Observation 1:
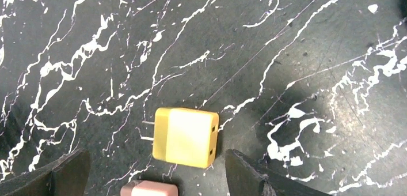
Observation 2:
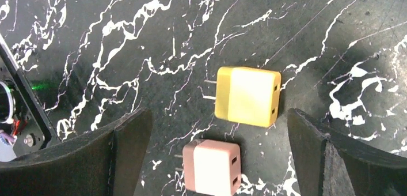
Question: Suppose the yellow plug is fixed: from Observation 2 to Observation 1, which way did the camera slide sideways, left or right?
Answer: right

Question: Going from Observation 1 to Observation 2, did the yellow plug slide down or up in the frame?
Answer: up

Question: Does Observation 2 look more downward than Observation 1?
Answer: yes

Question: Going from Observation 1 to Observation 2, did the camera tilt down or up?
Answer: down

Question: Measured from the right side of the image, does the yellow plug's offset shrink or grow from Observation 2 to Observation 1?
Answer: grow

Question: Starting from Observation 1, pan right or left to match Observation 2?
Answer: left

